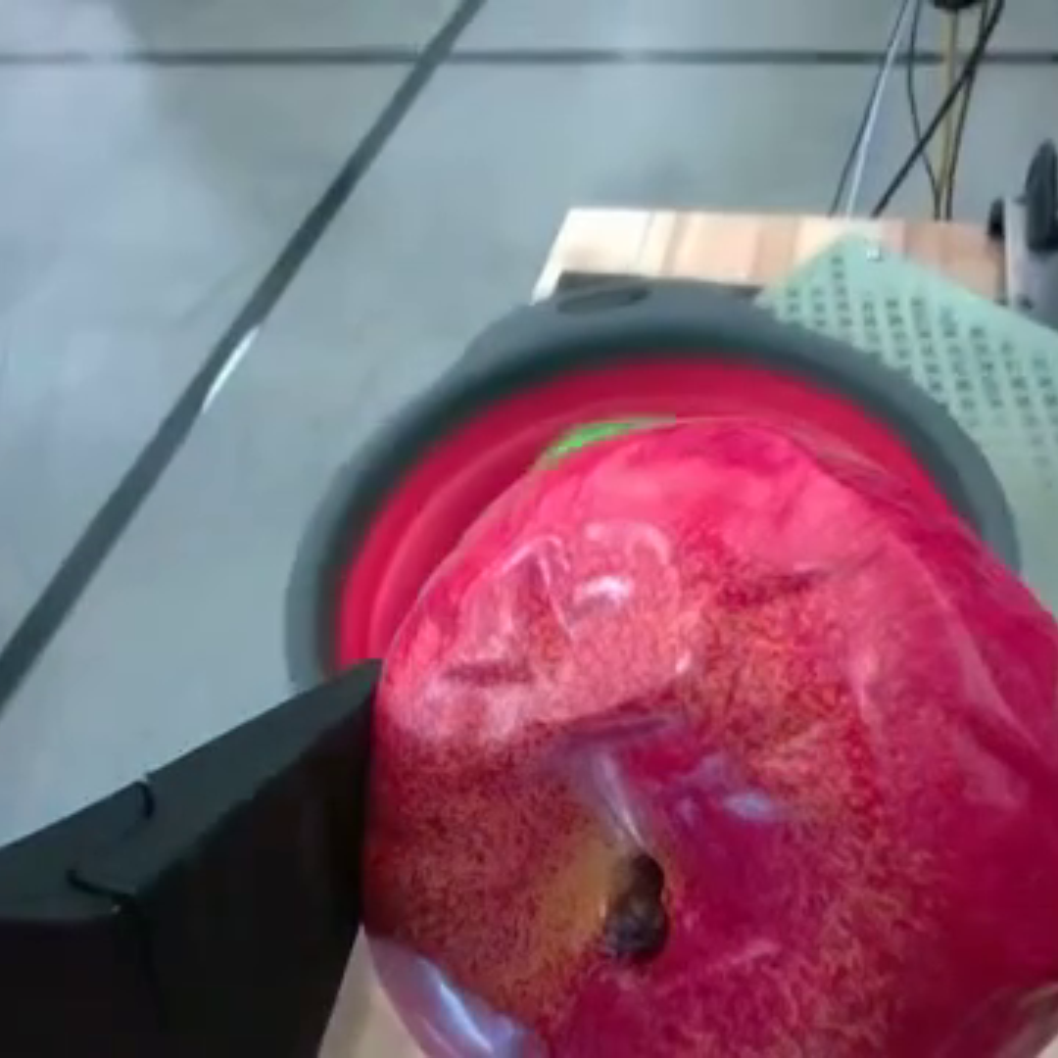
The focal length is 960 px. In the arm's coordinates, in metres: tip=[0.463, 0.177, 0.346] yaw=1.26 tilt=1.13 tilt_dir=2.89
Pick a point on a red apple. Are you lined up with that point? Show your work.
Red apple: pixel (736, 747)
Going straight down, the gripper lands at: (725, 703)
Offset right in the image ~ 0.001 m
Offset up in the image ~ -0.022 m
Image right, in the arm's axes = (cos(yaw), sin(yaw)) = (cos(1.26), sin(1.26)) = (0.306, 0.952)
Image up, in the arm's axes = (-sin(yaw), cos(yaw)) = (-0.952, 0.306)
Move = offset right * image right + offset up * image up = 0.001 * (0.306, 0.952) + (-0.022) * (-0.952, 0.306) = (0.021, -0.006) m
Target = tip + move = (0.463, 0.177) + (0.021, -0.006) = (0.484, 0.171) m
Length of the move = sqrt(0.021**2 + (-0.006)**2) = 0.022 m
Lined up (within 0.02 m)? 0.022 >= 0.02, so no
